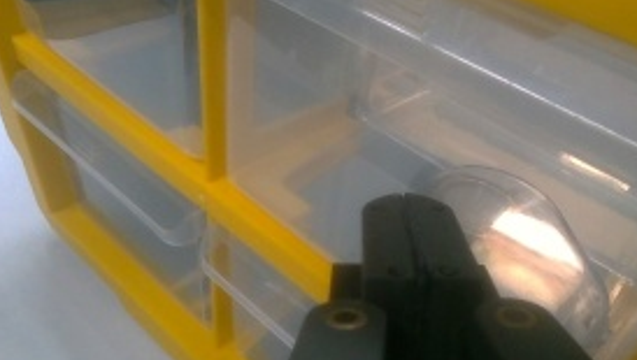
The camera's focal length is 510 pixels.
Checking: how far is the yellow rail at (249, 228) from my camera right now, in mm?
I'd estimate 151 millimeters.
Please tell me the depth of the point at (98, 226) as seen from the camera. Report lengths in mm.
264 millimeters or so.
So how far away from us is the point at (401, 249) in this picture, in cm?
About 8.6 centimeters from the camera.
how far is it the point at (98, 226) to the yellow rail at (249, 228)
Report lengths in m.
~0.145 meters
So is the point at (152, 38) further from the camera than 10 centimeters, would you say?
yes
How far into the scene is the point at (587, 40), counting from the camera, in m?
Around 0.069 meters.
